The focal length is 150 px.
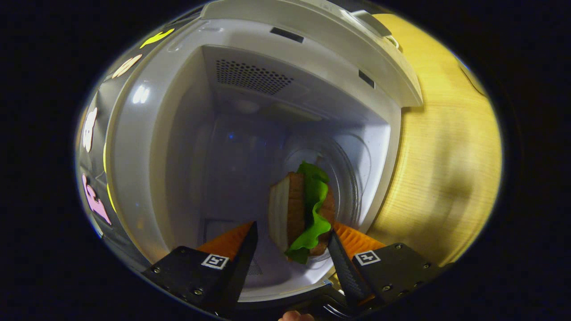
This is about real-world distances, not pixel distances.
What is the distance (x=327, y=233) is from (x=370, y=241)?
42mm

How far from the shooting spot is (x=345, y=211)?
0.146 m

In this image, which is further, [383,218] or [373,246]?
[383,218]

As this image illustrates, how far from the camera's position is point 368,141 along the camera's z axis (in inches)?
5.18

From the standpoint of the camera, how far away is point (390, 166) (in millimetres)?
124

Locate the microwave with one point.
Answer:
[276, 67]

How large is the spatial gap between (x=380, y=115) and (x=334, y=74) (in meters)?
0.060

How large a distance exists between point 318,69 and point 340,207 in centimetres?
15.5

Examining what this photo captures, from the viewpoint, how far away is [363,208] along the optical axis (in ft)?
0.423

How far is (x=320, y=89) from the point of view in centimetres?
8.5

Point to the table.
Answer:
(441, 147)

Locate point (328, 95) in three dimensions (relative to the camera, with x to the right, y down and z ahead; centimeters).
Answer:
(3.0, -5.6, 9.1)

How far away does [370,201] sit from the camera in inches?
4.89

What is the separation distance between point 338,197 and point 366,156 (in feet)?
0.208

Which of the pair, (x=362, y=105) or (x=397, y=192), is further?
(x=397, y=192)

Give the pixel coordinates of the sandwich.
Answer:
(303, 209)

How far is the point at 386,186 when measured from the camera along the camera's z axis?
13.2 centimetres

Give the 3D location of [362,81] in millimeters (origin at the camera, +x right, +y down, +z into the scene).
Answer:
(55, -68, 78)

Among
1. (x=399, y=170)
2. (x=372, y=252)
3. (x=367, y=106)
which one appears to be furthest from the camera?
(x=399, y=170)

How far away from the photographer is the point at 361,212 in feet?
0.425
